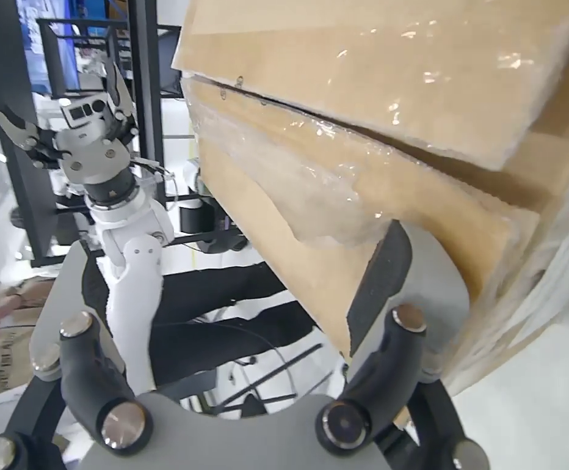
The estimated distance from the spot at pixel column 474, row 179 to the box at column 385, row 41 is 5.0 cm.
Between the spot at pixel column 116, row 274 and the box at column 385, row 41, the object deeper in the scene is the spot at pixel column 116, row 274.
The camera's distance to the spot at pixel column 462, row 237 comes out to 9.3 cm.
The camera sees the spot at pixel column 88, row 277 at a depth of 9.0 cm.
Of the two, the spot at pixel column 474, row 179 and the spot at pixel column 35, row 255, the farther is the spot at pixel column 35, row 255.
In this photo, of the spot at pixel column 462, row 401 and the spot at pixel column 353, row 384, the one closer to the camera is the spot at pixel column 353, row 384.
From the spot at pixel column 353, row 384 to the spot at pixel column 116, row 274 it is 42.3 cm.
